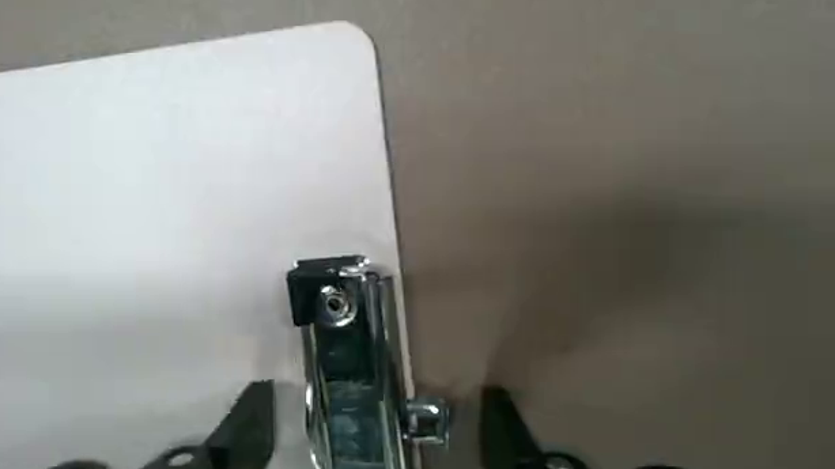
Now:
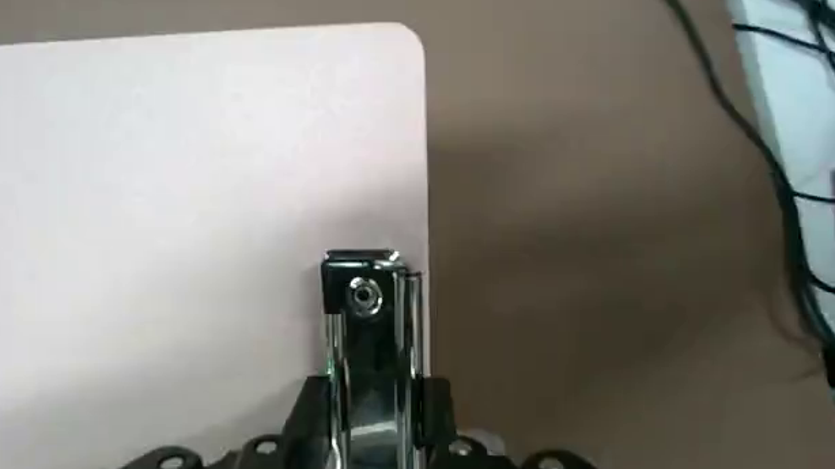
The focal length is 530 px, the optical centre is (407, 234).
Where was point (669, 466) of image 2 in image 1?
out of view
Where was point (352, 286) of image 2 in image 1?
moved
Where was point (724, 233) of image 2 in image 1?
out of view
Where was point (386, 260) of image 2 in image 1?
moved
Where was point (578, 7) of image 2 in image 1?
out of view
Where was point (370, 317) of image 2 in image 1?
moved
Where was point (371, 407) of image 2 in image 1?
moved
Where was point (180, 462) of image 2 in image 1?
on the gripper
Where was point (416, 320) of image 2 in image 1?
moved
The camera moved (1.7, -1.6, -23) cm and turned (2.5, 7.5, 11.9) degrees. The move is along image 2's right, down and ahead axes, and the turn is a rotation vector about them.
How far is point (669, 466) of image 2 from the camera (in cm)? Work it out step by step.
Same point in image 1: out of view, so can't triangulate
Depth by eye: about 40.1 cm
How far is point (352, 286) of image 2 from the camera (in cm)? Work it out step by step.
Same point in image 1: it moved, so can't triangulate
Depth by eye: about 14.1 cm
